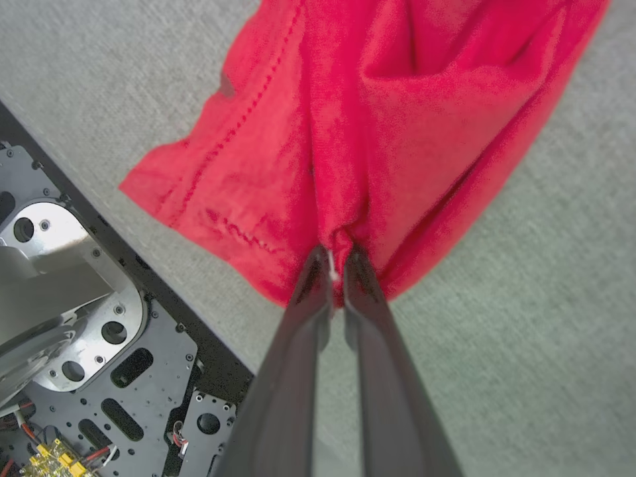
What depth does the camera see pixel 595,96 at? Answer in m. -> 0.079 m
Is pixel 456,386 farther from the camera than pixel 600,127, or is it the other way around? -> Pixel 456,386
Along the viewing direction, how far away is pixel 574,95? Answer in m. -> 0.081 m
Please report the distance between the lens and pixel 627,232. Answer in m. -> 0.088 m
I need the actual distance from pixel 456,386 to pixel 627,232, not the on-screen one. Answer in m. -> 0.077 m
Tell me how far it is between pixel 600,127 and pixel 595,96. Answer in m. -> 0.008 m
How far is pixel 608,371 located from pixel 574,95? Answer in m. -> 0.091 m
